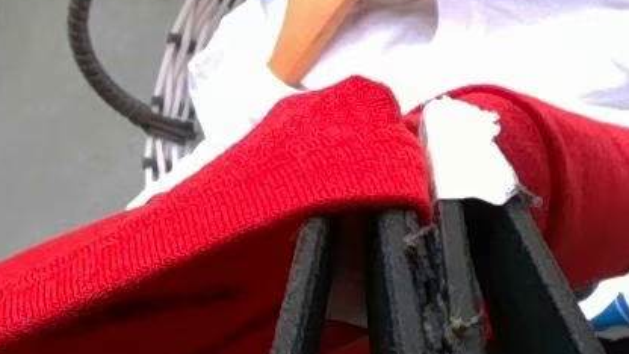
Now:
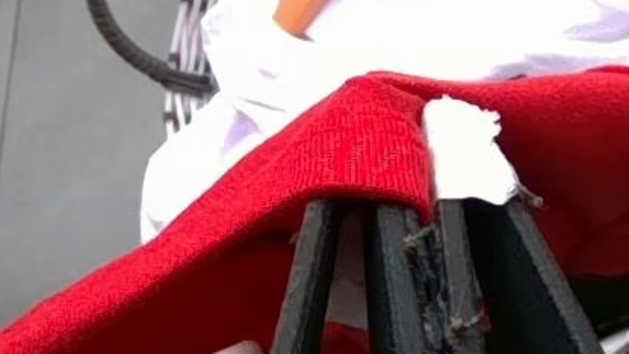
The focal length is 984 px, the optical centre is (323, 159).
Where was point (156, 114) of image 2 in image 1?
[133, 159]
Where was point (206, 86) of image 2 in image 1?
[190, 133]
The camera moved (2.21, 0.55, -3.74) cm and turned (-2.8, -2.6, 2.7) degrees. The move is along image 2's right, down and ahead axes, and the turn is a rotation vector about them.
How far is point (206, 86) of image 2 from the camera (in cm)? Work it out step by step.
Same point in image 1: (190, 133)
Lens distortion: small
Corrected for the turn = (190, 133) rotated by (2.8, 2.6, -2.7) degrees = (233, 90)
Disparity in x = 233 − 206 = 27 px
Pixels from centre = 233 − 323 = -90 px
Depth = (focal length × move right − pixels from centre × move ahead) / disparity = (984 × 2.21 − (-90) × (-3.74)) / 27 = (2174.64 − 336.6) / 27 = 1838.04 / 27 = 68.1 cm
